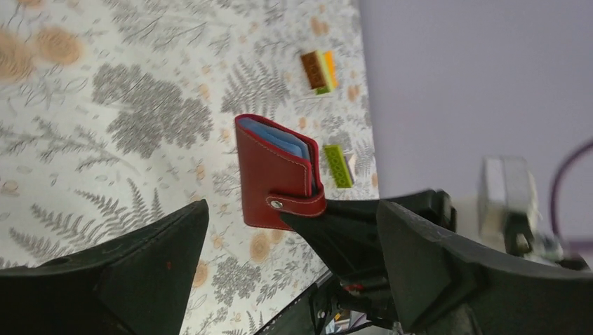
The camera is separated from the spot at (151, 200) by 29.7 centimetres.
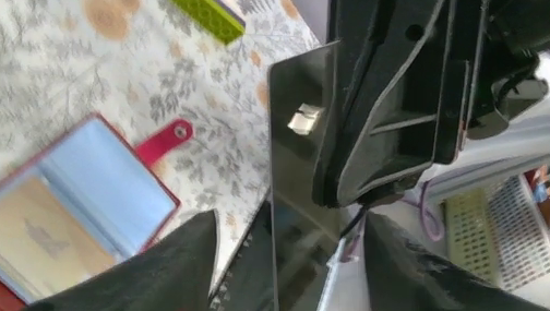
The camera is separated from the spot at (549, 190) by 84.5 centimetres.
